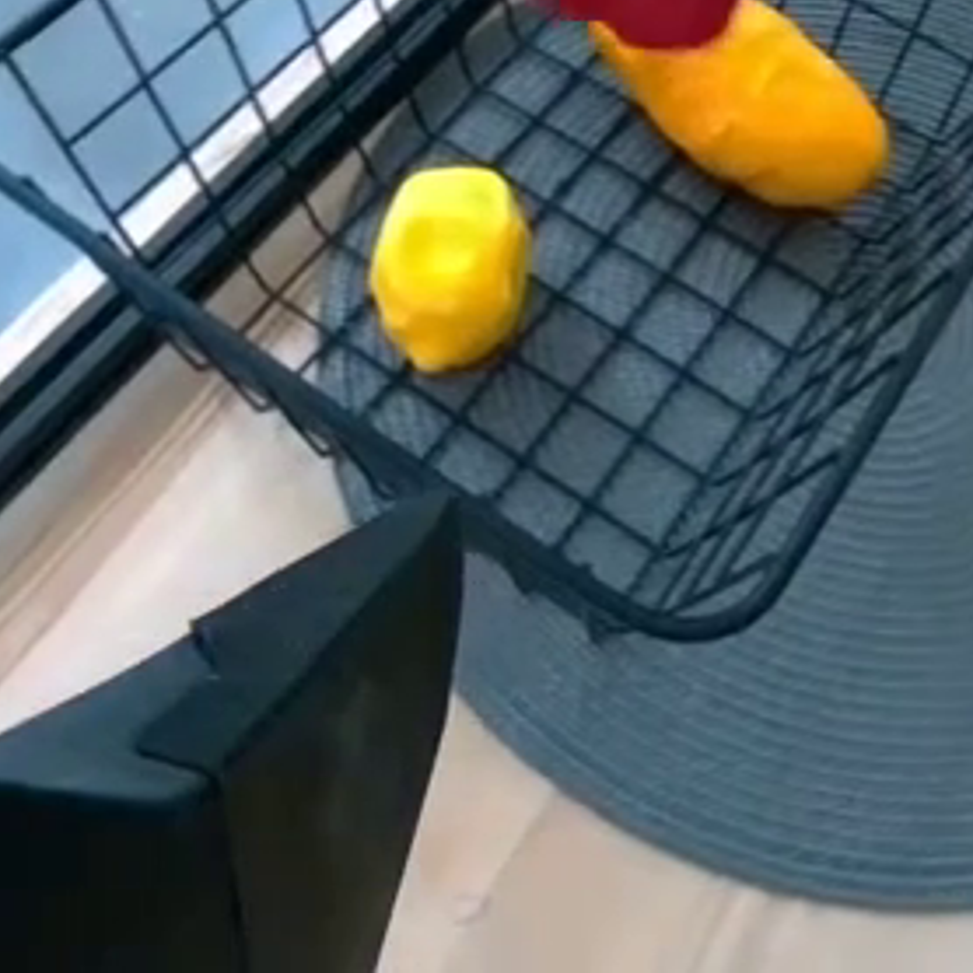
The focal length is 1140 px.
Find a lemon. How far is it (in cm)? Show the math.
Position in the image: (453, 232)
Edge pixels: (451, 169), (451, 369)
Span in the image = 369 - 169 = 200 px
Physical span ~ 6.3 cm
Depth = focal length * physical span / span in the image = 1140 * 6.3 / 200 = 35.9 cm
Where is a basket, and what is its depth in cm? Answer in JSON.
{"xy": [680, 446], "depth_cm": 36.9}
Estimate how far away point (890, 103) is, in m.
0.450
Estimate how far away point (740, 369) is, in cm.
38.5
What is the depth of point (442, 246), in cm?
34.5
